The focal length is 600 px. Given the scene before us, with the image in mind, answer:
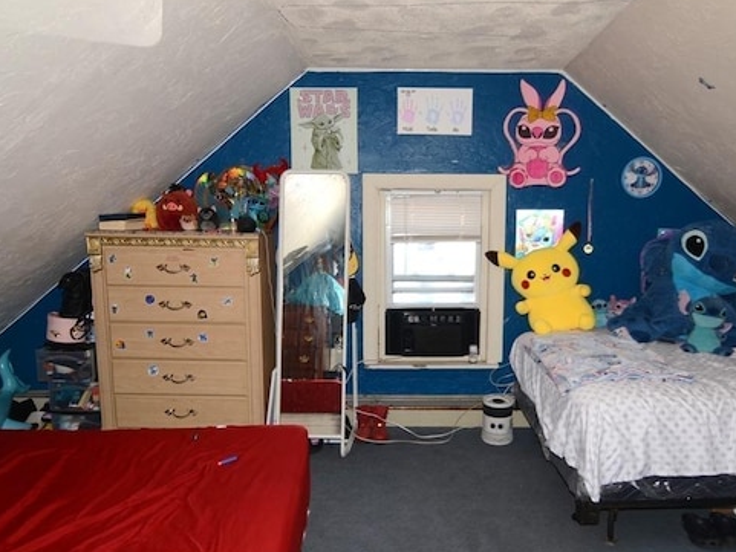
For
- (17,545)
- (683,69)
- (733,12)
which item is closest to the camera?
(17,545)

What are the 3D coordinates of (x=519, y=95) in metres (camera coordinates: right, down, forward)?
(0.91, -1.08, 3.56)

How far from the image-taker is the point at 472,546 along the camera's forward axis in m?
2.43

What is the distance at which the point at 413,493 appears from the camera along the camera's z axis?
2.90 m

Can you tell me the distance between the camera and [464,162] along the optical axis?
364cm

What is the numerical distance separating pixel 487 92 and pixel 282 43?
1301 millimetres

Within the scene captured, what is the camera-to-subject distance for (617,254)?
366cm

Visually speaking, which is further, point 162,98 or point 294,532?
point 162,98

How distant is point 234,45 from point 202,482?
171cm

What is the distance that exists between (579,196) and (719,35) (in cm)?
161

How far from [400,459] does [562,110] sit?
89.5 inches

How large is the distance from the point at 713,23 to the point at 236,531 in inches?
87.3

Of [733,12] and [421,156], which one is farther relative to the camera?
[421,156]

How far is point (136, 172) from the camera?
9.85ft

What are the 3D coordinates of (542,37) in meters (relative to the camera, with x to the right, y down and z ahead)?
(0.84, -1.14, 2.83)

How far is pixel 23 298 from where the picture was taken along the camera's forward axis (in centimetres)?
354

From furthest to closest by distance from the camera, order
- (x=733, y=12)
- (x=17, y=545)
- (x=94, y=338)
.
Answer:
(x=94, y=338) → (x=733, y=12) → (x=17, y=545)

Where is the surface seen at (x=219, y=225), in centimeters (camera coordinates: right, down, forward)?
(-79, -27, 328)

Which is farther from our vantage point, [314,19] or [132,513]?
[314,19]

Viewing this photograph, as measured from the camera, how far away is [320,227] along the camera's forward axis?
3.42 m

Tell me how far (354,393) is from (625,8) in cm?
249

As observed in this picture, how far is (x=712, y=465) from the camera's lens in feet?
7.45

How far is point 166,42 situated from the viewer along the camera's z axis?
2.03 meters
